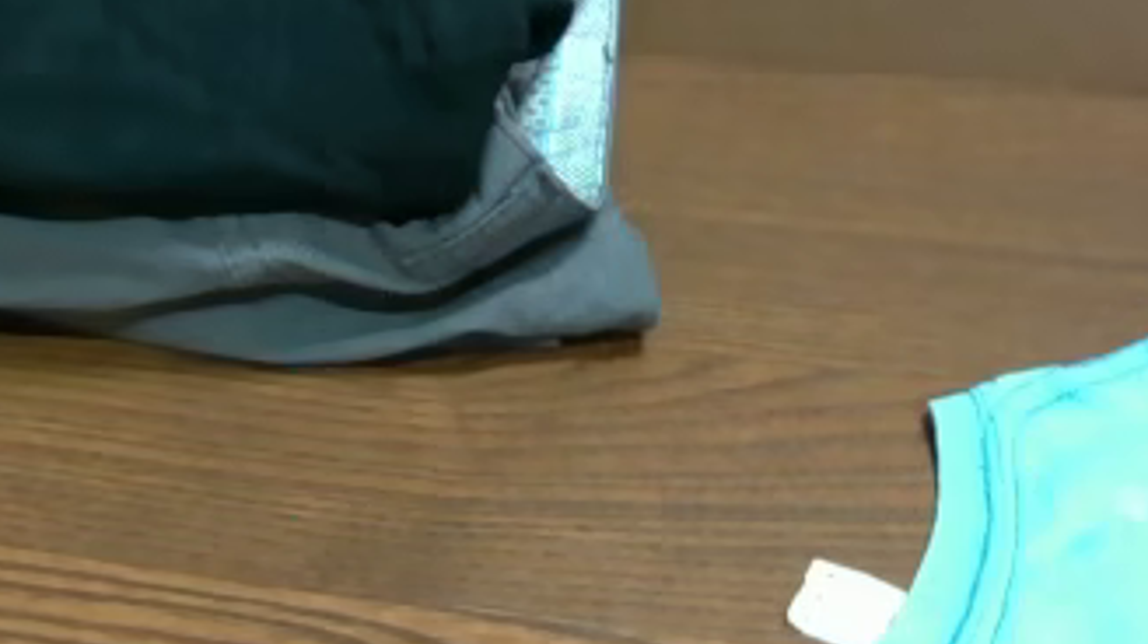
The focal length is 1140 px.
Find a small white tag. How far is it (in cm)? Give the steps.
Pixel: (845, 603)
Endpoints: (802, 589), (888, 628)
Apparent size = sqrt((888 - 802)**2 + (628 - 589)**2) = 94 px
Actual size ~ 2.2 cm
Depth = focal length * actual size / apparent size = 1140 * 2.2 / 94 = 26.7 cm
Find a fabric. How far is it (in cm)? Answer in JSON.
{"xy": [113, 29], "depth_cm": 32.4}
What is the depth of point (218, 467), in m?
0.32
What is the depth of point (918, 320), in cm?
37.6
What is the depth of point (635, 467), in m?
0.32
